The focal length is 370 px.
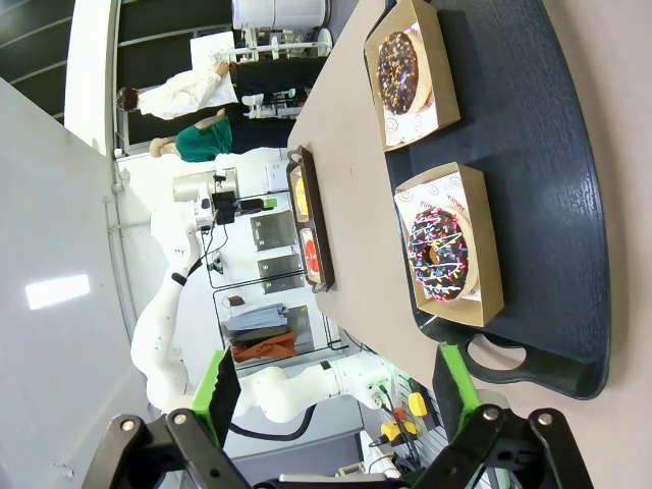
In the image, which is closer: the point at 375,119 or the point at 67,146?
the point at 375,119

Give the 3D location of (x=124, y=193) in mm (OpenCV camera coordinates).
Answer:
(-2624, -760, 4169)

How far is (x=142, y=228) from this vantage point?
13.786 feet

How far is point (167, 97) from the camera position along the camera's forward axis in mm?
2144

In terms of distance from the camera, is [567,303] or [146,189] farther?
[146,189]

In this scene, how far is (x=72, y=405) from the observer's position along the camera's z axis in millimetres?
2174

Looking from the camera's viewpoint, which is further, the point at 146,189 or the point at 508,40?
the point at 146,189

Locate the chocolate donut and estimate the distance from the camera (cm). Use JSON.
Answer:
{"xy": [400, 69], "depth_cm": 34.0}

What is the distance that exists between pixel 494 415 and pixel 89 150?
14.464 feet

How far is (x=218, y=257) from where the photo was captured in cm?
447.7

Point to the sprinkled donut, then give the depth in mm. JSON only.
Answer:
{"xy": [440, 255], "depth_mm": 339}

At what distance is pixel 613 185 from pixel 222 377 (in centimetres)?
24.1

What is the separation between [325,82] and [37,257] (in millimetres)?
2646

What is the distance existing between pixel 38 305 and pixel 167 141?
1801mm

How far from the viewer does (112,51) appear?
11.868 ft

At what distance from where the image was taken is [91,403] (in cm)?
247.2

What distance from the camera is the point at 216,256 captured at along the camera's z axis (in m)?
4.468

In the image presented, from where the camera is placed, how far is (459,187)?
1.001ft

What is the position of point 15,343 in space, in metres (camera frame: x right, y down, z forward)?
(-1.992, 0.575, 1.673)
